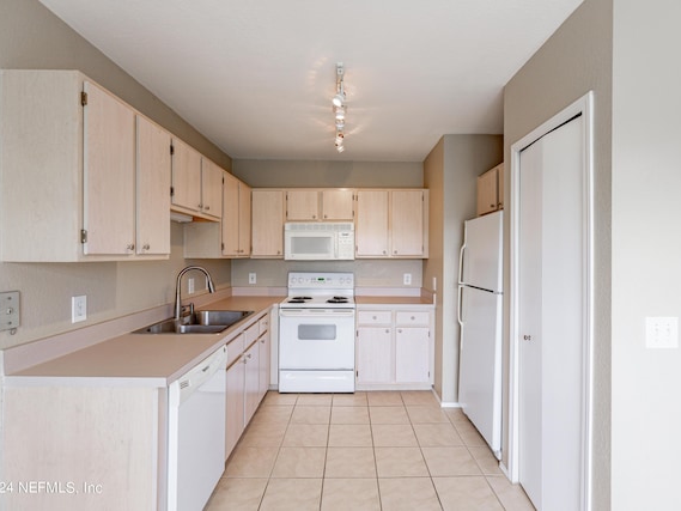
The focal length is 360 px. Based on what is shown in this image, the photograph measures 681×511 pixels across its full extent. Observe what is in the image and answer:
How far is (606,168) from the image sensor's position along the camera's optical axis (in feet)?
4.58

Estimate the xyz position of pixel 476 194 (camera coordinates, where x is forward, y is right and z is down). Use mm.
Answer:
(3335, 1272, -566)

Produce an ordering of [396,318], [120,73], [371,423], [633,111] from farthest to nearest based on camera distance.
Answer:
[396,318]
[371,423]
[120,73]
[633,111]

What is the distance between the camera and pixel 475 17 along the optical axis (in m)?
1.71

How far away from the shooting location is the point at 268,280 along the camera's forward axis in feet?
14.4

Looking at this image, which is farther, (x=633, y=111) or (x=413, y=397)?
(x=413, y=397)

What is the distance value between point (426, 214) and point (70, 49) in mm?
3231

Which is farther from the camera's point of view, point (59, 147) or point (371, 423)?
point (371, 423)

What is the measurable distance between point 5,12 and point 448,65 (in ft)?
6.88

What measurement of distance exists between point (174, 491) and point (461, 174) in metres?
3.10

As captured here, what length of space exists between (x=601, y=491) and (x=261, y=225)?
3563mm

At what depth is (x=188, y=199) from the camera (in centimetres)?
249

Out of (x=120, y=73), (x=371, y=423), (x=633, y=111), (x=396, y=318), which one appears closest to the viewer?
(x=633, y=111)

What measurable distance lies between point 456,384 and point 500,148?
2233 millimetres

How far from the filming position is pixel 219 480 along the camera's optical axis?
2276 mm

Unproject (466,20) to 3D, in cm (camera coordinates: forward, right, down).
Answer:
(174, 61, -113)

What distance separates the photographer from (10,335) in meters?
1.54

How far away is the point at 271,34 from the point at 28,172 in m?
1.25

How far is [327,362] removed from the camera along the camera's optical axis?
3.69 meters

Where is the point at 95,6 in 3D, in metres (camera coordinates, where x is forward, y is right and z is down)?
(1.71, -1.12, -1.14)

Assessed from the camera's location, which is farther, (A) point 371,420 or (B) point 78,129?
(A) point 371,420

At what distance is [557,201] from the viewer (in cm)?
175

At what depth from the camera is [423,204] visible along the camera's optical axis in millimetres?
4051
